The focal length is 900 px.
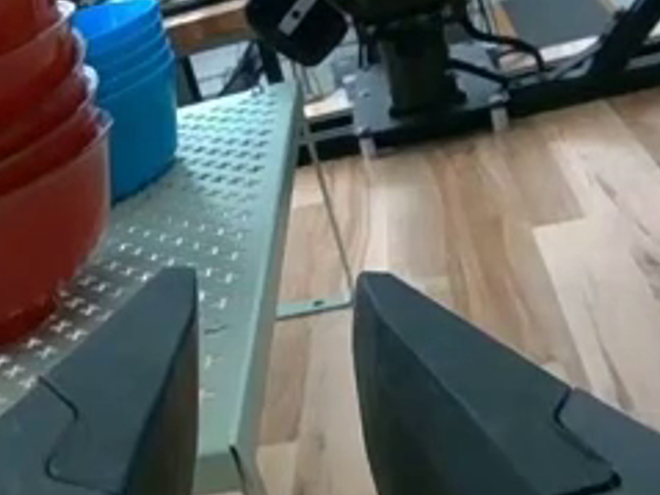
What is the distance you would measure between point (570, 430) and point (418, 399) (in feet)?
0.059

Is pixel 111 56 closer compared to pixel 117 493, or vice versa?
pixel 117 493

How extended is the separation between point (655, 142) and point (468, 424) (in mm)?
622

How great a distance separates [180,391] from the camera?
0.081 m

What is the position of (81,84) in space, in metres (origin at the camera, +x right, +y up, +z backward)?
(-0.081, 0.053, -0.279)

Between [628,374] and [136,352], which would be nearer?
[136,352]

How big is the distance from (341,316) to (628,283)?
0.515ft

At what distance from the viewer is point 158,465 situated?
0.071m

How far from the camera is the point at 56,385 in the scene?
0.240ft

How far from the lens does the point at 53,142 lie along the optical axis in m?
0.262

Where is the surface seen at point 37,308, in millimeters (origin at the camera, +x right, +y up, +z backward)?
(-100, -21, -297)

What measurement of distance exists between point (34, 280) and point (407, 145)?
0.534 m

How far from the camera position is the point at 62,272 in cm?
28.1

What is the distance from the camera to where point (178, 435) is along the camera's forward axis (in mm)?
81

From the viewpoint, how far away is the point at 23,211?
0.843 feet

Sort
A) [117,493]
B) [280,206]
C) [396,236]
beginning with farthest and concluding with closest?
[396,236], [280,206], [117,493]

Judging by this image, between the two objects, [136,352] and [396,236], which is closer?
[136,352]

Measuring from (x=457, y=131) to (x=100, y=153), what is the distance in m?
0.516

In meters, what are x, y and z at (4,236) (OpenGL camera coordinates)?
(-0.097, 0.003, -0.256)

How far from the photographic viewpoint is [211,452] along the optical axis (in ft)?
0.703

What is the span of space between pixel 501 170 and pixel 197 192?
1.130ft

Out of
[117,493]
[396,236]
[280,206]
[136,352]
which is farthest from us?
[396,236]

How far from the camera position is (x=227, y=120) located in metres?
0.482
